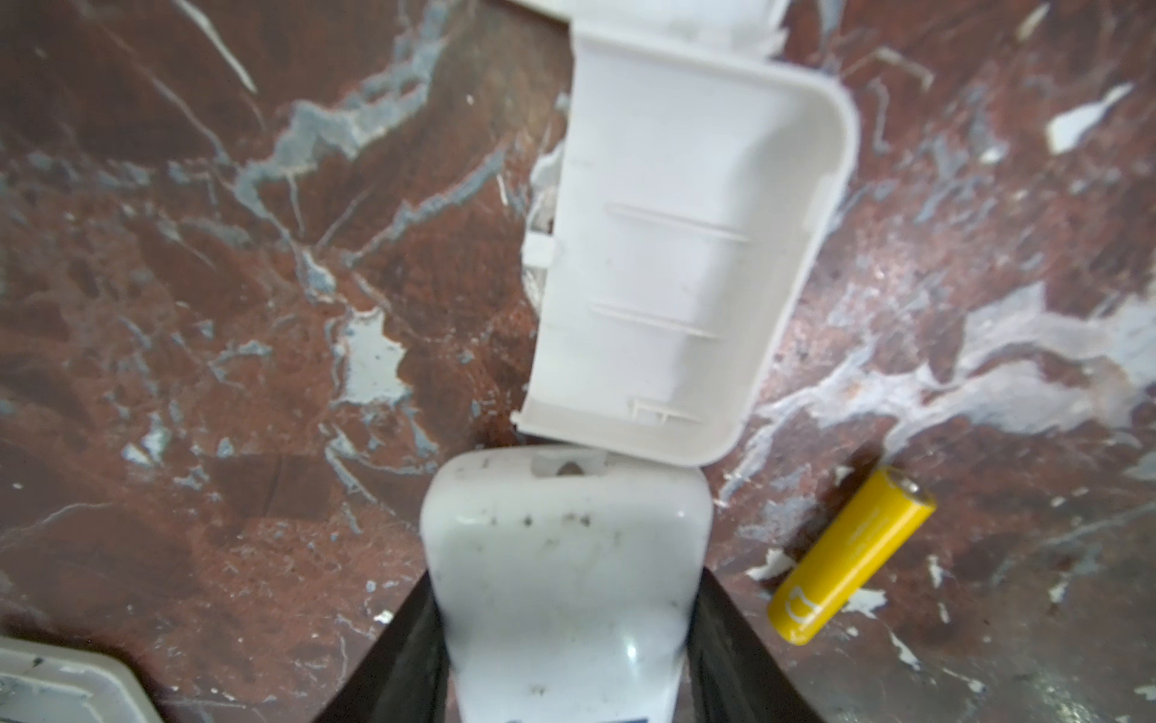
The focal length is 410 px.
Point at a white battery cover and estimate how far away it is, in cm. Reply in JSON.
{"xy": [675, 251], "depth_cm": 6.6}
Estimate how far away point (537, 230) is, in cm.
6.9
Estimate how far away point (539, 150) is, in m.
0.064
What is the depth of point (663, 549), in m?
0.073
